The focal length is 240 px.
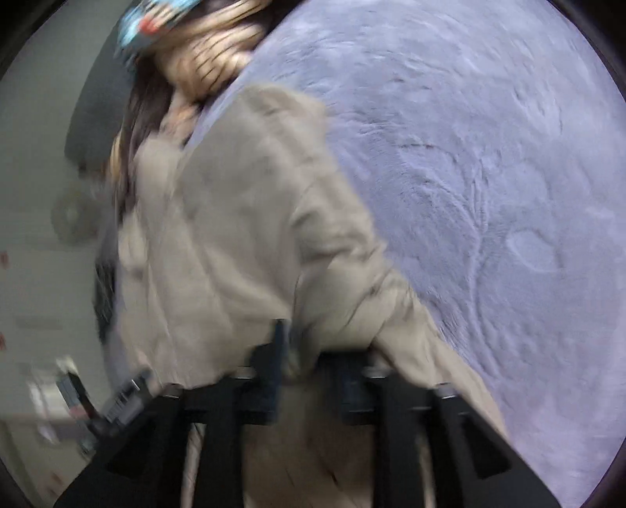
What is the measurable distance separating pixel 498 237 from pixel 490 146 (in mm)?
49

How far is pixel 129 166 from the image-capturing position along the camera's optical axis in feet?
1.221

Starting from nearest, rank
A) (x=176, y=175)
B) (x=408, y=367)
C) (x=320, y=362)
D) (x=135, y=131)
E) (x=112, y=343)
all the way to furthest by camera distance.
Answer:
(x=408, y=367), (x=320, y=362), (x=176, y=175), (x=135, y=131), (x=112, y=343)

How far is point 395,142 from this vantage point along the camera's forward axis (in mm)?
119

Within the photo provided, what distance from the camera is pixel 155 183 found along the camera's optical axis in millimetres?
217

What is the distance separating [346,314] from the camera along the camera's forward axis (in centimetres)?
8.8

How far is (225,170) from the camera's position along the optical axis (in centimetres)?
14.4

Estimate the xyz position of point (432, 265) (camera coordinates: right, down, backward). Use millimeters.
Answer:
(62, -1, -107)

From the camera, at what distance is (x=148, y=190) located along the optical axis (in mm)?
221

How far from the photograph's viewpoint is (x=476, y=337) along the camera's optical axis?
9.0cm

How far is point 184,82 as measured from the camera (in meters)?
0.254

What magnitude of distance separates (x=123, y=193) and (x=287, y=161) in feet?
1.607

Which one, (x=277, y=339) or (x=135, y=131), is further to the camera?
(x=135, y=131)

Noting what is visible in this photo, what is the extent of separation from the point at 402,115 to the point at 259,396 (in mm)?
158

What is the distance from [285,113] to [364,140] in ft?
0.169

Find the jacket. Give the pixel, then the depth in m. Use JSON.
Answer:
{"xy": [243, 235], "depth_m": 0.138}

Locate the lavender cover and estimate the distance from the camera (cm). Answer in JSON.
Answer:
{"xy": [489, 176], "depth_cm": 8.7}

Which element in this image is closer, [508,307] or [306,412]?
[508,307]

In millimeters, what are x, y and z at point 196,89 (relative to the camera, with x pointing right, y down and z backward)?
(-174, -283, -275)
